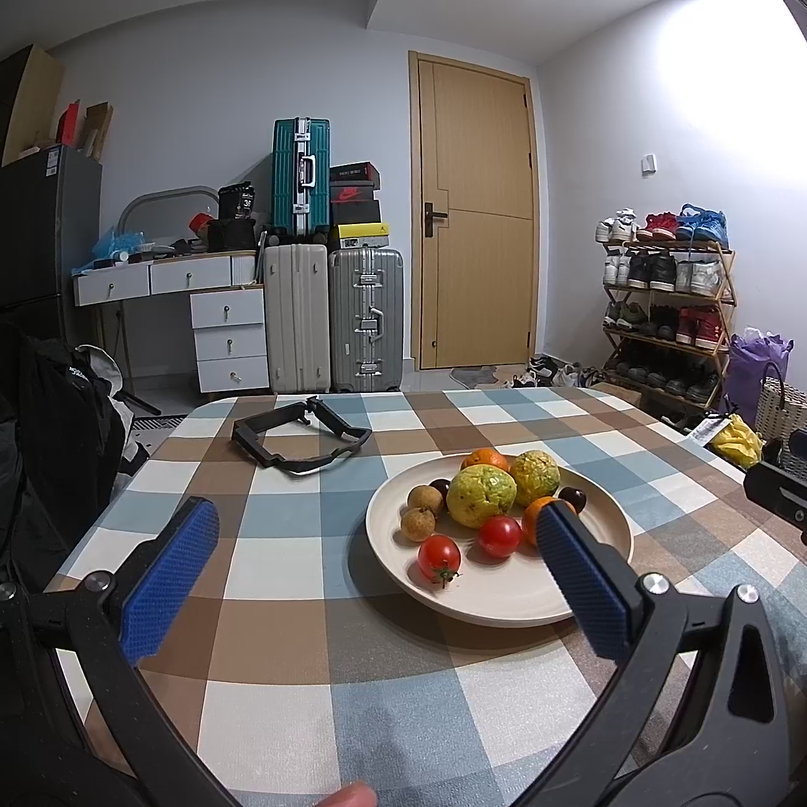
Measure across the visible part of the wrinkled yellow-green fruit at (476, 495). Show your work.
Physical span: about 5.2 cm
Opposite edges: (448, 510), (511, 477)
Span in pixels = sqrt((511 - 448)^2 + (510 - 477)^2) = 71 px
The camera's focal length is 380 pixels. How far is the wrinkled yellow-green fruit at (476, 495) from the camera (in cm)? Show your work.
Depth = focal length * physical span / span in pixels = 380 * 5.2 / 71 = 27.8 cm
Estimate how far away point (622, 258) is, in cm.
145.0
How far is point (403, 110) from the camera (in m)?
1.94
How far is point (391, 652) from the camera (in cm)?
17.2
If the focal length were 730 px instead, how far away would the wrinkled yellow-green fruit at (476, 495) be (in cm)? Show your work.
Depth = focal length * physical span / span in pixels = 730 * 5.2 / 71 = 53.5 cm
